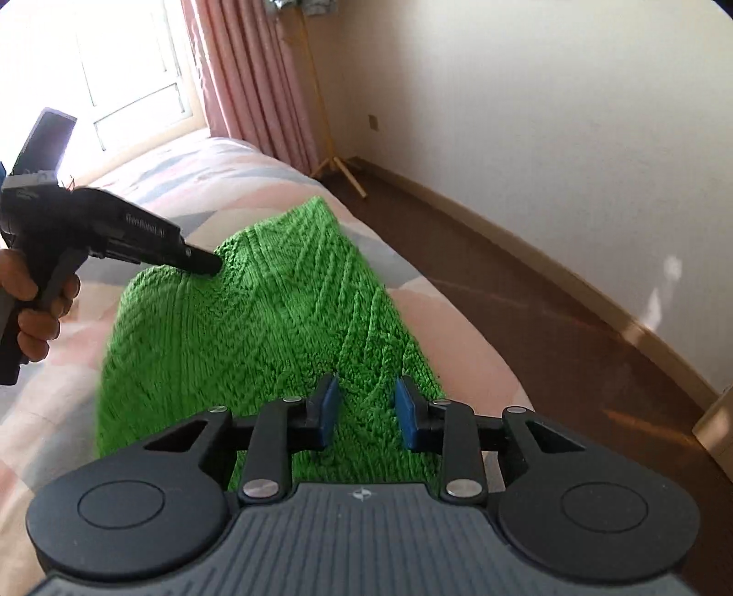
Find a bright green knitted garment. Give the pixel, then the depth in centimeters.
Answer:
(257, 321), 18.9 centimeters

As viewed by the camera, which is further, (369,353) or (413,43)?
(413,43)

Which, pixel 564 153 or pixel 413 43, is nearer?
pixel 564 153

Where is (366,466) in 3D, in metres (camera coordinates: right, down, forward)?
(0.000, 0.057, 0.116)

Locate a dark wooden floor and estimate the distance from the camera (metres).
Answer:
(527, 321), 0.973 metres

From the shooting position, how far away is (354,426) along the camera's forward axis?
13.3 centimetres

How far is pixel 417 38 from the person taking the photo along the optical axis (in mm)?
1031

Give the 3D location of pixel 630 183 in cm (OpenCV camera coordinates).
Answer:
(69.2, -33.2, 64.8)

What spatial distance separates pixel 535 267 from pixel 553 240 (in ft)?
0.474

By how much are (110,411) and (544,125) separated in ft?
3.716

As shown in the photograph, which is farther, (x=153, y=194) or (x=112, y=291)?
(x=153, y=194)

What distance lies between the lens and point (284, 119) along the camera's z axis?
159.6 cm

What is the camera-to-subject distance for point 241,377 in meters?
0.160

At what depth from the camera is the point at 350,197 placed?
1.796m

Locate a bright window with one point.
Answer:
[128,78]

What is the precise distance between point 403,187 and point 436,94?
631 millimetres

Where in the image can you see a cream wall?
[550, 115]

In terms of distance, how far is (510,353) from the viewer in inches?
35.41

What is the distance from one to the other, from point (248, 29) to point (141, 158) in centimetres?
119.1

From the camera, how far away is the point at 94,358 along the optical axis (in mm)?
241

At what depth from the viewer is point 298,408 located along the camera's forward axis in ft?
0.316
